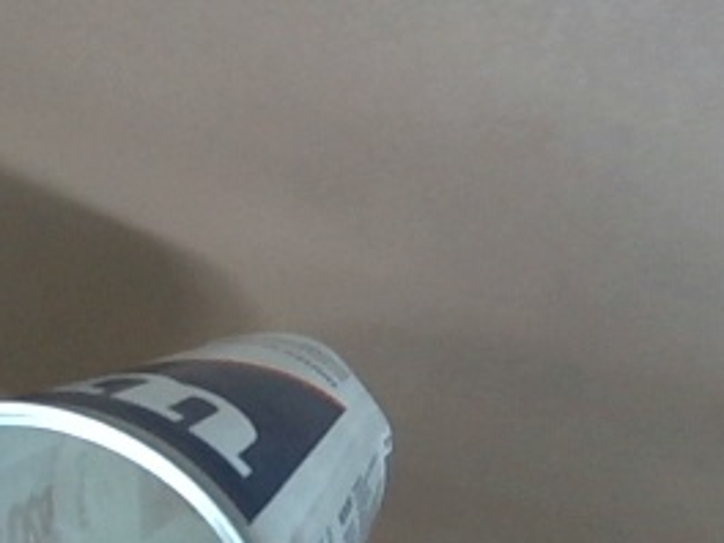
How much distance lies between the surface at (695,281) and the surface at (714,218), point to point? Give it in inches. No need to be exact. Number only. 1
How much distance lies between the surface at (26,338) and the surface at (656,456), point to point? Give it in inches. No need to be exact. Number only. 11
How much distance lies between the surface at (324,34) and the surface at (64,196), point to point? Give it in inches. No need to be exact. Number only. 4
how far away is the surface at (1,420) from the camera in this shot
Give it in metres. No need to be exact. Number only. 0.16
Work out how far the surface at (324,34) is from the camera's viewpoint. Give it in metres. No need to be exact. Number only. 0.37
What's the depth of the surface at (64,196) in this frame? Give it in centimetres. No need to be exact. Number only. 37
